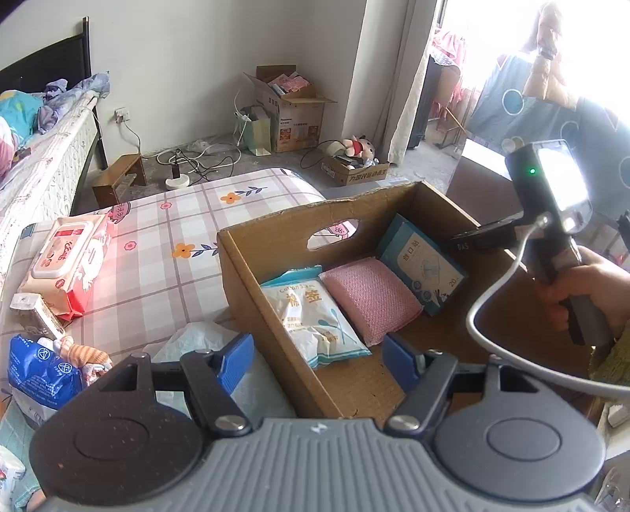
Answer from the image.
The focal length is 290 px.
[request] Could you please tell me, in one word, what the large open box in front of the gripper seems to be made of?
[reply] Cardboard
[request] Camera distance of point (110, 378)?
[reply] 7.1cm
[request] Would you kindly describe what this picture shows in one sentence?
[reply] A black gripper with blue pads is in front of an open brown box holding a few packaged items, set beside a checked cloth in a cluttered bedroom, while a hand on the right holds a black handheld device with a lit screen.
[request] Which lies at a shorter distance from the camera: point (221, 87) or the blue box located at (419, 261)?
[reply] the blue box located at (419, 261)
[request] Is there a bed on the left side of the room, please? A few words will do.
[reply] Yes, there is.
